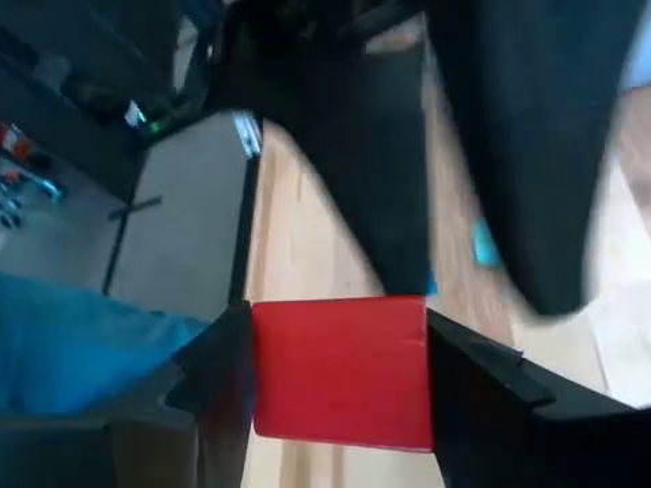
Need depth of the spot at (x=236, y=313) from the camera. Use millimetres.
98 millimetres
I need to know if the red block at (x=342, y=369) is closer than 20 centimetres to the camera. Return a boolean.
true
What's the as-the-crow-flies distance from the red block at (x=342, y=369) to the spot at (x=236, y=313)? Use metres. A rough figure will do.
0.03 metres
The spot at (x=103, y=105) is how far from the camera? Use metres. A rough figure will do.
0.60 metres
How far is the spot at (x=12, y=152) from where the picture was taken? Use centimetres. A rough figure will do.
250 centimetres
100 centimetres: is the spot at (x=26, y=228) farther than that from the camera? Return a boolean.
true
